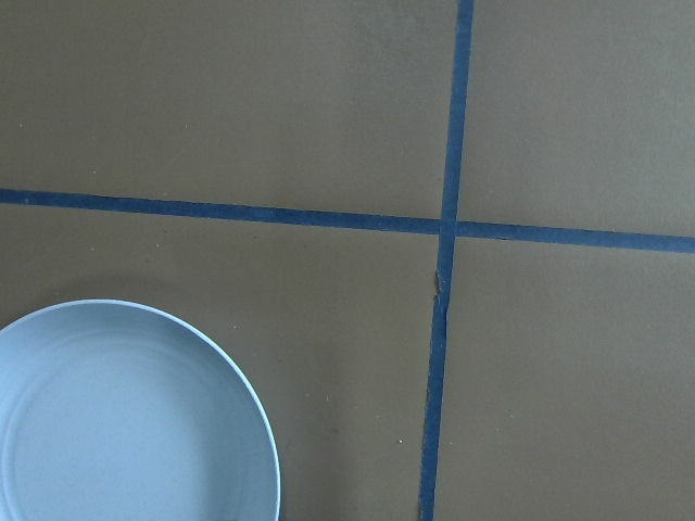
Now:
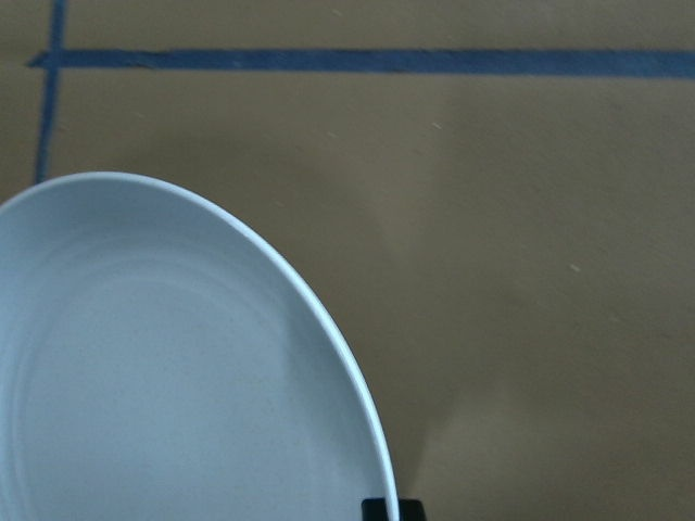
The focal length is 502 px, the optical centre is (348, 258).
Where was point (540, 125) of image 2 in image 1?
[213, 245]
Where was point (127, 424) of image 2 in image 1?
out of view
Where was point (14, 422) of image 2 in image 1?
out of view
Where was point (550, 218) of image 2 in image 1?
[220, 299]
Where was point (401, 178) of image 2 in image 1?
[134, 276]
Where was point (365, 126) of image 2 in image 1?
[111, 243]
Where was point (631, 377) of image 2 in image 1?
[265, 386]
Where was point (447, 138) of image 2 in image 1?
[161, 251]
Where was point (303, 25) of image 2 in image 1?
[68, 175]
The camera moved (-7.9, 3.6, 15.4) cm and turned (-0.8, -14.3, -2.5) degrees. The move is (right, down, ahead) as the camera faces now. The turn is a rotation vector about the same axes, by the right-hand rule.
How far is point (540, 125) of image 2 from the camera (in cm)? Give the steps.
Match in image 1: (213, 245)
Lens distortion: small
With the camera's turn undone = (213, 245) rotated by (0.8, 14.3, 2.5) degrees = (342, 236)
Disparity in x = 342 - 540 = -198 px
Pixels from centre = 342 - 348 = -6 px
Depth = (focal length * move right - pixels from centre * move ahead) / disparity = (502 * (-7.9) - (-6) * 15.4) / (-198) = (-3965.8 - (-92.4)) / (-198) = -3873.4 / (-198) = 19.6 cm
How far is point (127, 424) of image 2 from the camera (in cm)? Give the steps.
Match in image 1: out of view, so can't triangulate
Depth ~ 20.9 cm
